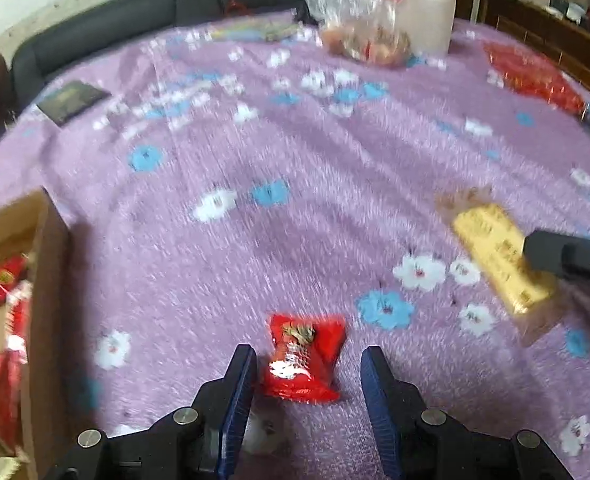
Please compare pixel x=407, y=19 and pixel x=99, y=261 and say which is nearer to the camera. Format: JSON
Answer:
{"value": "pixel x=99, y=261"}
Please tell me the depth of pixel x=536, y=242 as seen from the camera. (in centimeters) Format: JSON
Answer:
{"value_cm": 12.1}
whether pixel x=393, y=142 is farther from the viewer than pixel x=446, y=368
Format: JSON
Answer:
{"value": true}
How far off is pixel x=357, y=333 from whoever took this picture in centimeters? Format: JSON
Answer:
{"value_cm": 13.2}
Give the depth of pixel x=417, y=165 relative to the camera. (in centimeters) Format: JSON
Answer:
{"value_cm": 19.5}
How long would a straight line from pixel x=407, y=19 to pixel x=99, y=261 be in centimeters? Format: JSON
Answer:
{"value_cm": 37.1}
